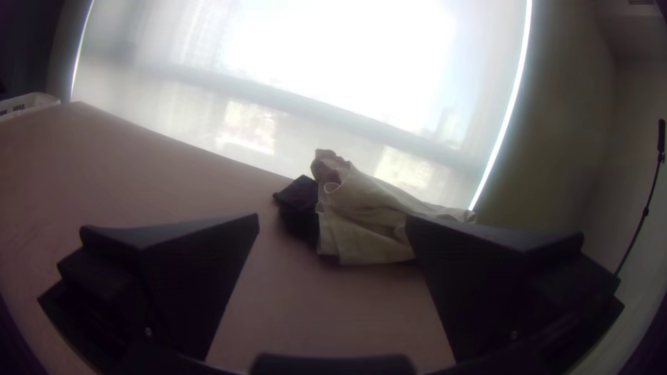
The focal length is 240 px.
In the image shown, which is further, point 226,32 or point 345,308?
point 226,32

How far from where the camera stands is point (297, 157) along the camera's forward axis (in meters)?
0.684

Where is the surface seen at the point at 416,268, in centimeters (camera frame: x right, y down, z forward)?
(14.0, 18.6, 36.0)

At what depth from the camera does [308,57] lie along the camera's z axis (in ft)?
2.014

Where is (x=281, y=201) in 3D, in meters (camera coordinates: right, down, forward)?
(-0.096, 0.078, 0.424)

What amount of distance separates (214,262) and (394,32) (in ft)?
2.272

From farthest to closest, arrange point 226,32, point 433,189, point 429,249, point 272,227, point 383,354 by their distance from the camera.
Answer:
point 433,189, point 226,32, point 272,227, point 383,354, point 429,249

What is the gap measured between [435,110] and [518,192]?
41.0 cm

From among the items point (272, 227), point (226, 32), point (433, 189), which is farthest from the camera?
point (433, 189)

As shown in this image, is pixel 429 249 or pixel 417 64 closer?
pixel 429 249

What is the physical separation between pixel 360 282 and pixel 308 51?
1.879 feet

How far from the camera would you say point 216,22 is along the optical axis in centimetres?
57.6

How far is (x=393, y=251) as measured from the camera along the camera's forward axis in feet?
1.118

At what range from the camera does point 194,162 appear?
459 mm

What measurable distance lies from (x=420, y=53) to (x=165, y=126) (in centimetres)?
84.7

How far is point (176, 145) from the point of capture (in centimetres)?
50.3

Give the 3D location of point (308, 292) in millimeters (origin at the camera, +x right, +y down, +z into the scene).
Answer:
(-30, 158, 252)

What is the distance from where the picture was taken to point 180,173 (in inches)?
15.37

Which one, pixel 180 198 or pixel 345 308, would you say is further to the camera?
pixel 180 198

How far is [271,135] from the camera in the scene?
0.667 metres

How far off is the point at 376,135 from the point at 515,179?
0.517 metres

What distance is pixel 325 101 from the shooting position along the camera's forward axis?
64.6 centimetres

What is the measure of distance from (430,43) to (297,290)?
69.0 cm
